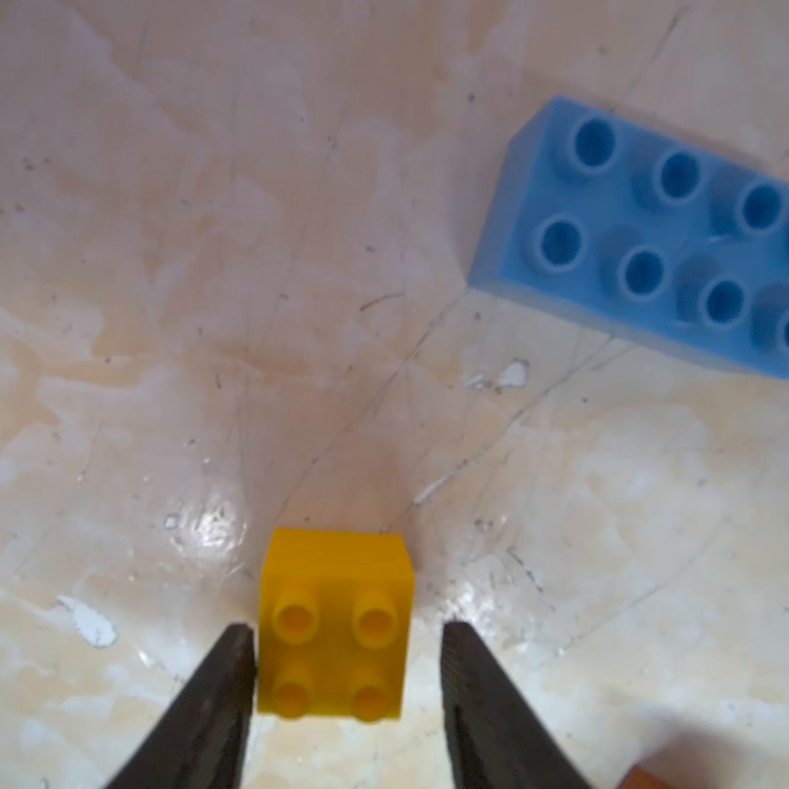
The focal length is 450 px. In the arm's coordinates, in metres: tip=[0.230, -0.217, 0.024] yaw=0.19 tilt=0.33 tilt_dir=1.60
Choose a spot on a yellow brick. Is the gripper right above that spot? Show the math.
Yellow brick: at (335, 599)
Spot straight below the gripper: (345, 647)
Gap right in the picture ~ -0.002 m
Gap up in the picture ~ 0.014 m
Picture right, in the arm's axes = (cos(yaw), sin(yaw)) = (cos(0.19), sin(0.19)) = (0.982, 0.189)
Picture up, in the arm's axes = (-sin(yaw), cos(yaw)) = (-0.189, 0.982)
Move = gap right * picture right + gap up * picture up = -0.002 * (0.982, 0.189) + 0.014 * (-0.189, 0.982) = (-0.005, 0.013) m
Target = tip + move = (0.230, -0.217) + (-0.005, 0.013) = (0.225, -0.204) m
Distance to move = sqrt((-0.005)**2 + 0.013**2) = 0.014 m
Lined up (within 0.02 m)? 0.014 < 0.02, so yes
